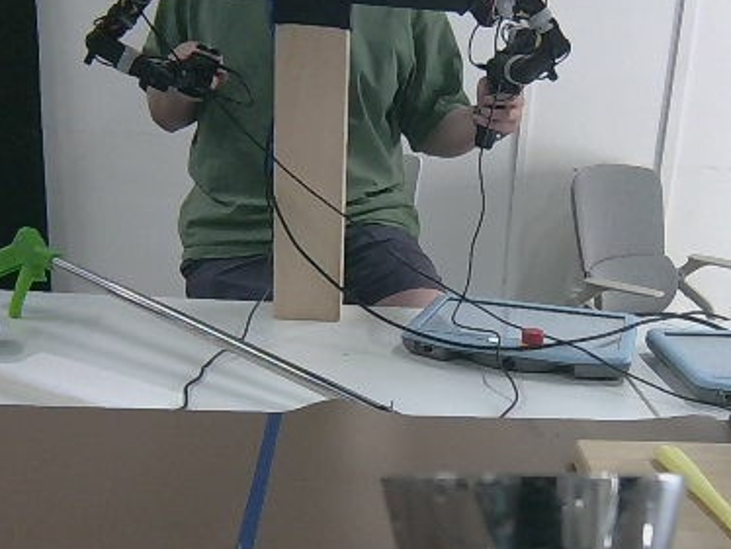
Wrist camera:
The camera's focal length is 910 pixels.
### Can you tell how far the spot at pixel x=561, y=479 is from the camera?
I'd say 10.3 cm.

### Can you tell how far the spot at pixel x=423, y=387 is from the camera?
I'd say 104.6 cm.

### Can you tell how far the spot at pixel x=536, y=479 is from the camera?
I'd say 10.6 cm.

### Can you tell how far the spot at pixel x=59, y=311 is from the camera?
I'd say 129.5 cm.

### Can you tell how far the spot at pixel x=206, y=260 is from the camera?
I'd say 162.5 cm.

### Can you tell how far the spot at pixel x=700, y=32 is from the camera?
I'd say 251.9 cm.

